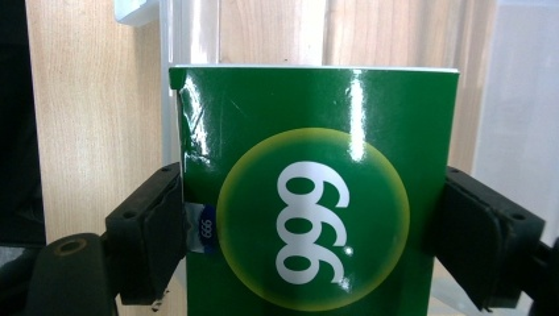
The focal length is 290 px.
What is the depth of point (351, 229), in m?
0.079
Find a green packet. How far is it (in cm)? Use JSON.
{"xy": [315, 142], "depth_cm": 7.5}
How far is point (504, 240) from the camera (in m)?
0.062
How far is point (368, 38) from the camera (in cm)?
20.4
